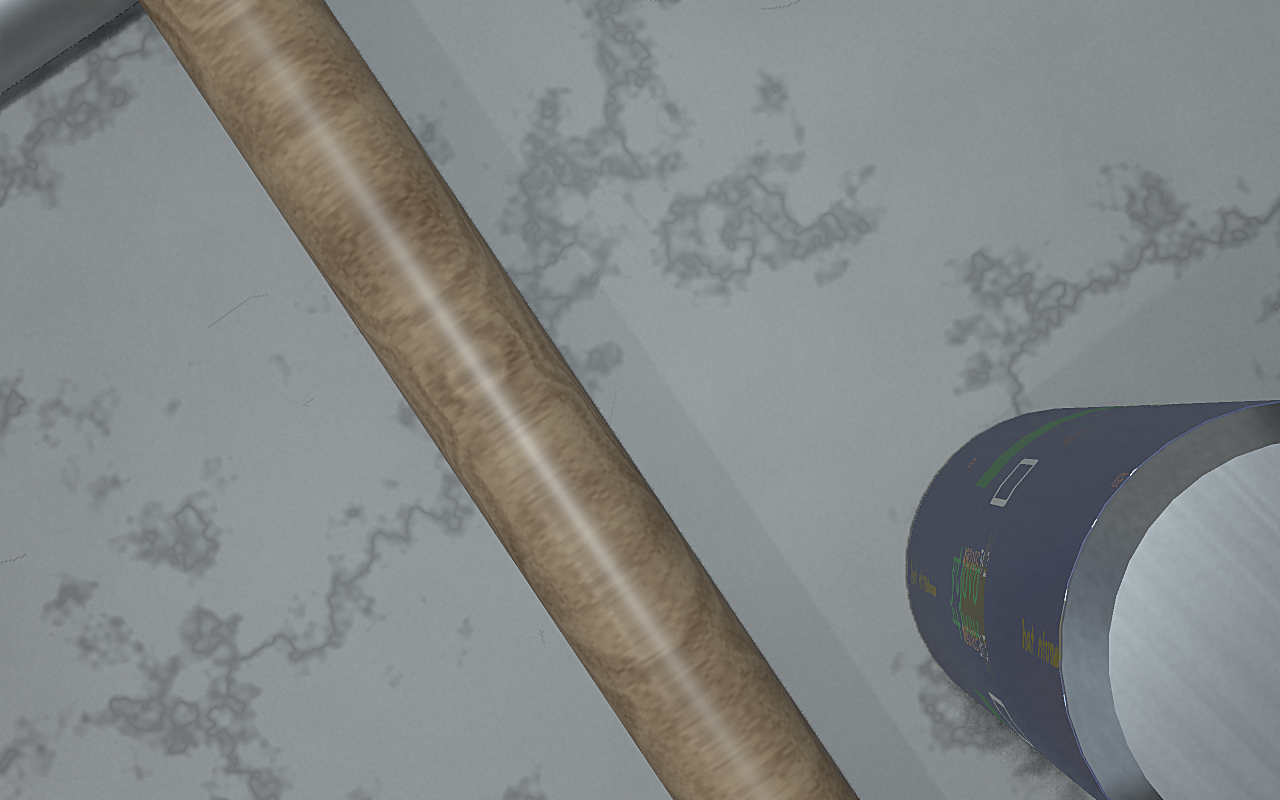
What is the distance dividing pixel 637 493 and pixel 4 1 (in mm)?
125

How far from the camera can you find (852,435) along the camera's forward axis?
349 mm

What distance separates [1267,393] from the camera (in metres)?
0.349

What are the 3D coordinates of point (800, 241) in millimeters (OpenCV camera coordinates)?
(27, -27, 349)

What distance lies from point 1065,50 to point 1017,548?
4.99 inches

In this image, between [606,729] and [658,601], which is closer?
[658,601]

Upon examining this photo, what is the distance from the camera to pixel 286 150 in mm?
325

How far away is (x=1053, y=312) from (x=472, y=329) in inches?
3.90

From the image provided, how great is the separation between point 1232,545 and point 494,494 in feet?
0.459

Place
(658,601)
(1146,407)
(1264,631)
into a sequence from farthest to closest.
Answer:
(658,601), (1146,407), (1264,631)

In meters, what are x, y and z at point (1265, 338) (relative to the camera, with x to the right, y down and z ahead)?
(0.105, -0.010, 0.349)

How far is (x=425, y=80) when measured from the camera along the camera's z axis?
34.9 cm

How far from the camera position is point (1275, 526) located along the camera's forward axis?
21.5cm

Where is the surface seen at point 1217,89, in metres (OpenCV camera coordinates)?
(0.097, -0.052, 0.349)

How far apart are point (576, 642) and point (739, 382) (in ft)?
0.174

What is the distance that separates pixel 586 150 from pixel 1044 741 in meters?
0.143

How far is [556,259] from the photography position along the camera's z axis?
1.145ft

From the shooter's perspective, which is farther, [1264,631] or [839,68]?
[839,68]

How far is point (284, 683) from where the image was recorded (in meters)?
0.348

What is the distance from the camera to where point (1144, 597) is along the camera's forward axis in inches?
8.45

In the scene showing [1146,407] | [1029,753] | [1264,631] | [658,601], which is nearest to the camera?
[1264,631]

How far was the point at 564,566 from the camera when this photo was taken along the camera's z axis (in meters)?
0.324
